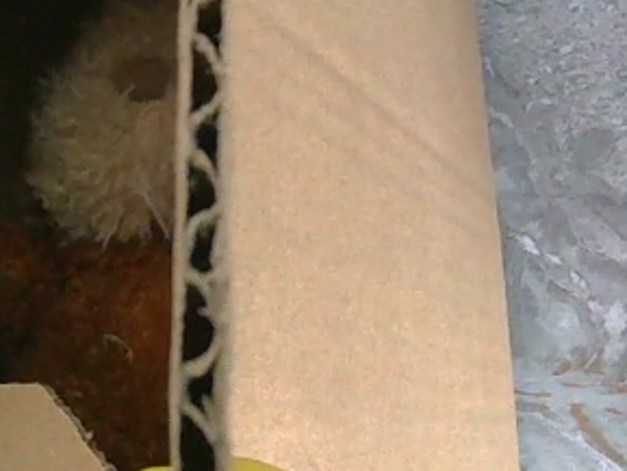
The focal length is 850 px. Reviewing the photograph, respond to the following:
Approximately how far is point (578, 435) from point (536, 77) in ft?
0.356

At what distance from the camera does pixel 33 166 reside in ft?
0.694

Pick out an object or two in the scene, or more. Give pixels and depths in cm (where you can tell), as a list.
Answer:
- plush toy [113, 153]: 20.7 cm
- box wall [194, 98]

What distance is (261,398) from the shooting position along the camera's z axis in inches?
4.13

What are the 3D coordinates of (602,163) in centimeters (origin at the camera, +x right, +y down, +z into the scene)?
(8.4, -2.2, 26.4)

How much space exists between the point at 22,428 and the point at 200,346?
0.211 ft

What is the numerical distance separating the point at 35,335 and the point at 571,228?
0.158 metres

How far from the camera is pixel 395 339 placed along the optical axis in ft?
0.518

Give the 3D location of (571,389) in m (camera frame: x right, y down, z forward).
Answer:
(0.072, 0.043, 0.254)

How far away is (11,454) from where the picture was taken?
13.0 cm

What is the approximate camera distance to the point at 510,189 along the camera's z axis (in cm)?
27.2

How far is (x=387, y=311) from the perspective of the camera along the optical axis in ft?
0.506

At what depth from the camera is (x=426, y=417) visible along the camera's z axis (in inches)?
6.69

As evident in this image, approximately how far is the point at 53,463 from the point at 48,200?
0.098m

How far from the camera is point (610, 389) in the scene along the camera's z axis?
0.251 meters
